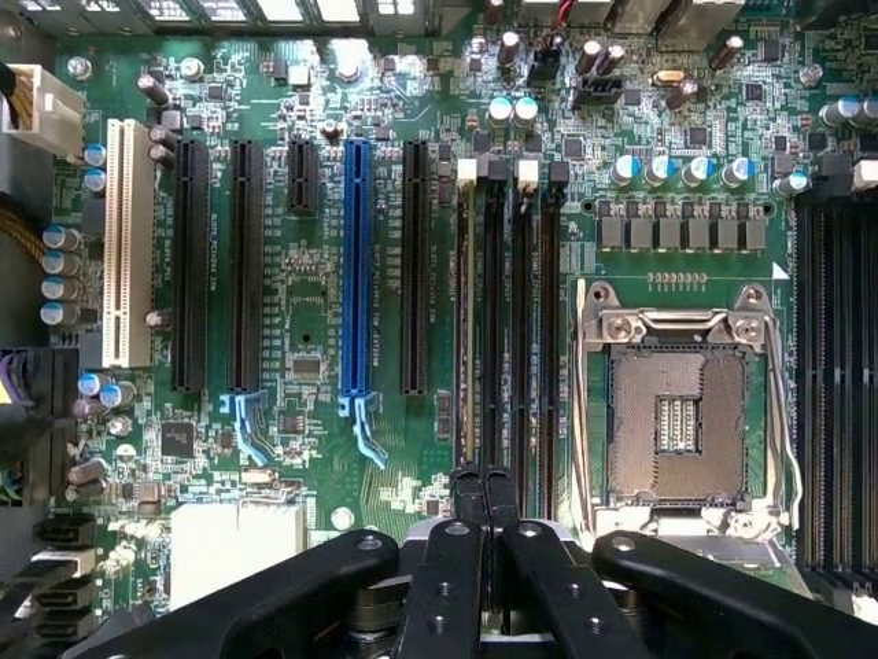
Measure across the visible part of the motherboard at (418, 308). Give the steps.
Physical span ~ 26.8 cm
Edge pixels: (47, 323), (793, 294)
Span in the image = sqrt((793 - 47)**2 + (323 - 294)**2) = 747 px
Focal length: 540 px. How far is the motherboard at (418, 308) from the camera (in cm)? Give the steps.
Distance from the camera = focal length * physical span / span in the image = 540 * 26.8 / 747 = 19.4 cm
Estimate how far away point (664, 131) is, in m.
0.197
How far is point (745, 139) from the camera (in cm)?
19.7
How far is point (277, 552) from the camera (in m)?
0.192
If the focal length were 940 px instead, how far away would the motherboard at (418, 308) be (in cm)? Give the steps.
Distance from the camera = focal length * physical span / span in the image = 940 * 26.8 / 747 = 33.7 cm
